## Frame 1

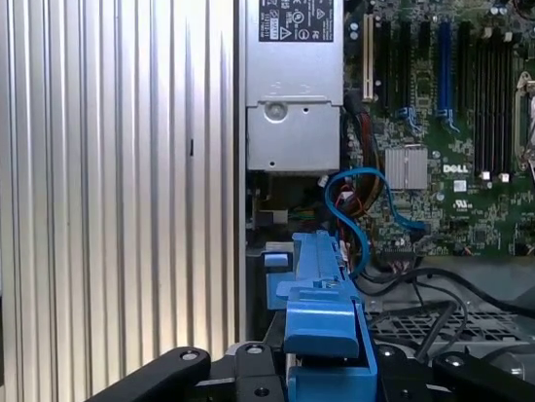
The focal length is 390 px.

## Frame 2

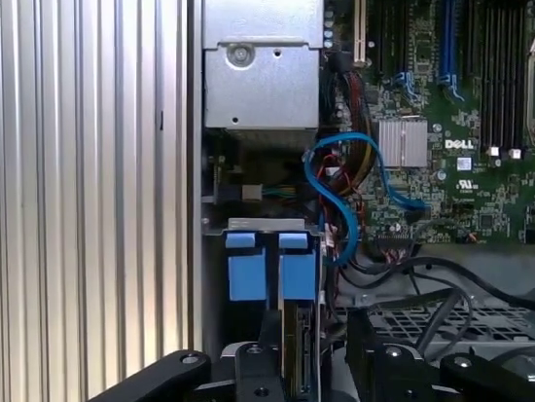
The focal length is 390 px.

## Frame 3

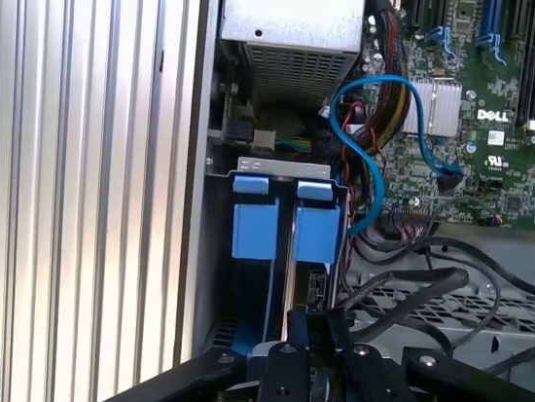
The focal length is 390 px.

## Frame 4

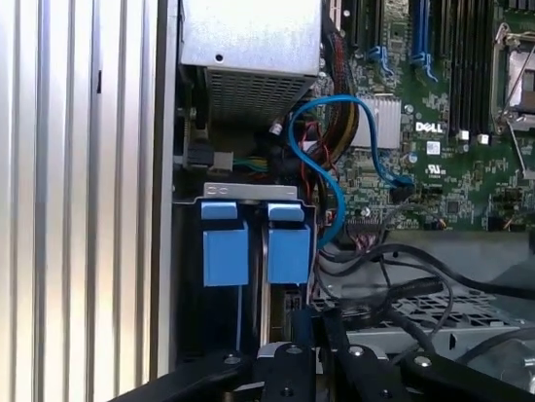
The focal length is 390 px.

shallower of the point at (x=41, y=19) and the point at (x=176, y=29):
The point at (x=176, y=29).
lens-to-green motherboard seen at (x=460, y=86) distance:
34.2 centimetres.
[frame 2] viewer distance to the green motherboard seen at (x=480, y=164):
34.9 centimetres.
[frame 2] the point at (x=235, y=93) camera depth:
21.3 centimetres.
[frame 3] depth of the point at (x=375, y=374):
9.0 centimetres.
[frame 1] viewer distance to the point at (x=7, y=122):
43.3 centimetres.
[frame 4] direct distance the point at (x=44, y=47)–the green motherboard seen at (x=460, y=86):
35.1 centimetres.
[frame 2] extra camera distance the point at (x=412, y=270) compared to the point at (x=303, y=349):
12.6 centimetres.
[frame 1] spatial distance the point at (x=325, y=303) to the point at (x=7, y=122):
45.4 centimetres.
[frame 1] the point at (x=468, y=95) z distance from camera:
39.4 centimetres.
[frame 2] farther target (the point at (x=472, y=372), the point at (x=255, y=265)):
The point at (x=255, y=265).
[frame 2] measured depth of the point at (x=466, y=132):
34.8 centimetres.
